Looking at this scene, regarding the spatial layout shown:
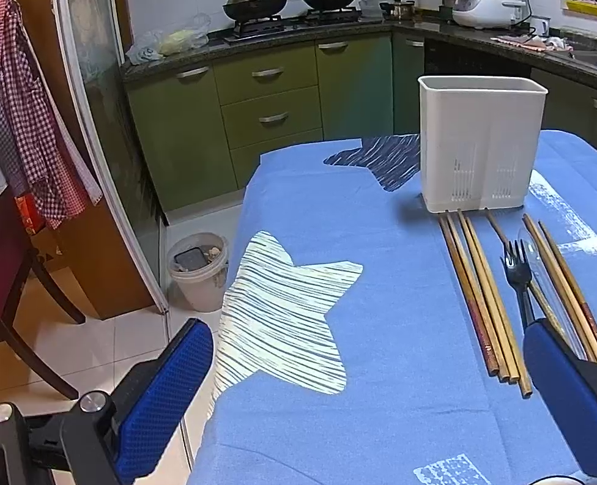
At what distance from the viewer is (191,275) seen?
1.250 meters

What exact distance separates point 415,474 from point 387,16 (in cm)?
208.3

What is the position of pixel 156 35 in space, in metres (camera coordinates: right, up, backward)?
(-0.714, 0.946, -1.501)

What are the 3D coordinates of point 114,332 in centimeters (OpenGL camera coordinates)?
(-73.6, -35.5, -133.5)

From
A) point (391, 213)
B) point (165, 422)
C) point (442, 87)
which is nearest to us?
point (165, 422)

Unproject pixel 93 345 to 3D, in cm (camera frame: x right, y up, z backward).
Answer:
(-82.1, -40.8, -129.2)

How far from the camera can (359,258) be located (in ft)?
1.306

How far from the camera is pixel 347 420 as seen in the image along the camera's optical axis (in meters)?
0.257

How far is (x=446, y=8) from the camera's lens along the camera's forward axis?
5.186 ft

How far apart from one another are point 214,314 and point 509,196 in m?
1.155

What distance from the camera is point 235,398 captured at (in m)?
0.287

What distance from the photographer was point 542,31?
1163mm

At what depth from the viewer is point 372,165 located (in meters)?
0.558

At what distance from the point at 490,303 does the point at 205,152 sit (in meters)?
1.596

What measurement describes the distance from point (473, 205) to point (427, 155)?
0.093 metres

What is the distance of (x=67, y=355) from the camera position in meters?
1.262

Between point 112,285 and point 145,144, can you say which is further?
point 145,144

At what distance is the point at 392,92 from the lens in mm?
1785

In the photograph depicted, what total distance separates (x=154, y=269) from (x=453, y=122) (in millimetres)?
1312

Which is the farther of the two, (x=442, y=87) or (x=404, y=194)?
(x=404, y=194)

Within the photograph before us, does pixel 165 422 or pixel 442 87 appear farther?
pixel 442 87

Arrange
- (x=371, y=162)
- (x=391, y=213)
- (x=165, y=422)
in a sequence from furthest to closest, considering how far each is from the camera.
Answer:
1. (x=371, y=162)
2. (x=391, y=213)
3. (x=165, y=422)

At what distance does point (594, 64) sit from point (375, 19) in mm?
1194
